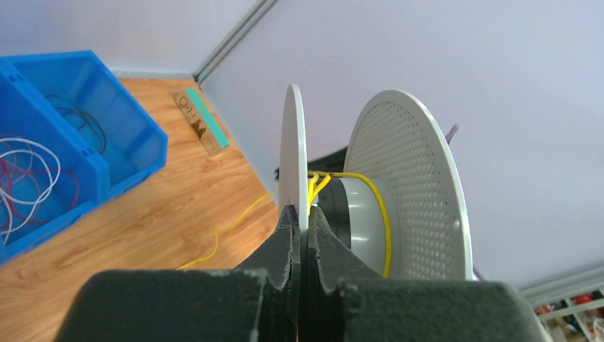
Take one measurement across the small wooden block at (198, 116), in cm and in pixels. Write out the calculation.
Actual size ≈ 19.2 cm
Opposite edges: (182, 91), (221, 151)
Apparent size = √((221 − 182)² + (151 − 91)²) = 72 px
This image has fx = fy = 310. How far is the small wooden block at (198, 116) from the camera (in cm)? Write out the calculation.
Depth = focal length × actual size / apparent size = 310 × 19.2 / 72 = 82.7 cm
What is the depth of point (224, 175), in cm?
83.4
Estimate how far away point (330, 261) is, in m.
0.082
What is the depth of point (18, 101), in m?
0.437
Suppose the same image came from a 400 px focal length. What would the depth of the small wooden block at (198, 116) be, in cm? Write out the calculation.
Depth = focal length × actual size / apparent size = 400 × 19.2 / 72 = 106.7 cm
